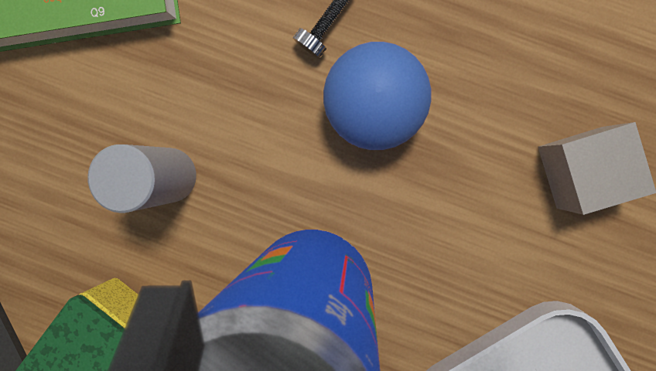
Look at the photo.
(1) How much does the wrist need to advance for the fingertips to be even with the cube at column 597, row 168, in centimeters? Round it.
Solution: 10
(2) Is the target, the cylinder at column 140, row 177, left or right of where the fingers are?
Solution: left
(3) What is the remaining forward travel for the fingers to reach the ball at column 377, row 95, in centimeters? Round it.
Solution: 11
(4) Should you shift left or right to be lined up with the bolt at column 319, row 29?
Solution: left
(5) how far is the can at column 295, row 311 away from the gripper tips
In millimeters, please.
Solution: 31
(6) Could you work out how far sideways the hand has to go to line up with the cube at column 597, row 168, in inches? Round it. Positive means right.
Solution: 3
